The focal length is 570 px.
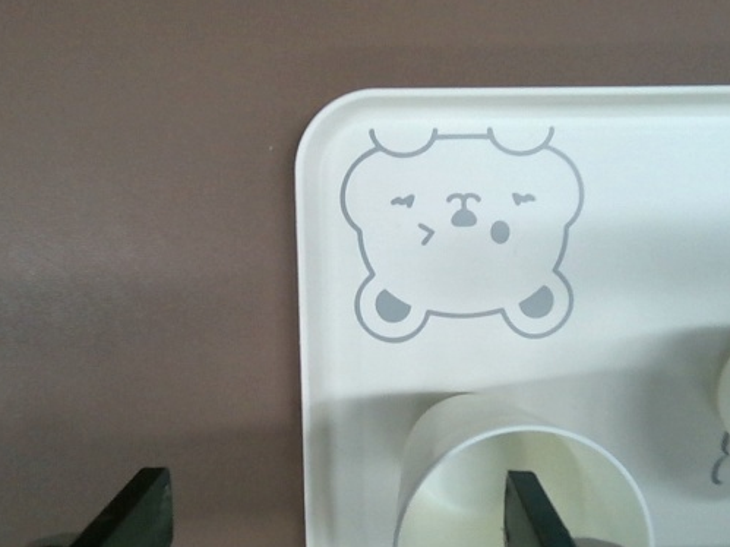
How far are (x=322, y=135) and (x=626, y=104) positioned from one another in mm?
128

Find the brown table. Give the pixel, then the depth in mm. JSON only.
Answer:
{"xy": [91, 223], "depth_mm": 242}

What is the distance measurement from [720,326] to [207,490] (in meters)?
0.24

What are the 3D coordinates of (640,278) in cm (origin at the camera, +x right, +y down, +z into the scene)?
(11.9, 0.2, 24.3)

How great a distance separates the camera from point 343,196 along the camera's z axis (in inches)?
9.43

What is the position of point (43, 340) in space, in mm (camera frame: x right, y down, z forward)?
(-138, 29, 243)

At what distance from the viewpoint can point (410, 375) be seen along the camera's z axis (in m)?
0.24

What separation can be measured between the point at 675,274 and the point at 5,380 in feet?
0.96

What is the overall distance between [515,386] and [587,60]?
0.14 m

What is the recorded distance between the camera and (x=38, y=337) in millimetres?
243

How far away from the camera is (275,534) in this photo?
0.804ft

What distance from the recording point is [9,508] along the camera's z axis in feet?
0.80

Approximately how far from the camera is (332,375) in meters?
0.24

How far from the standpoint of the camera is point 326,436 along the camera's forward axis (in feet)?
0.79

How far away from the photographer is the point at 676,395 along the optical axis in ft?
0.80
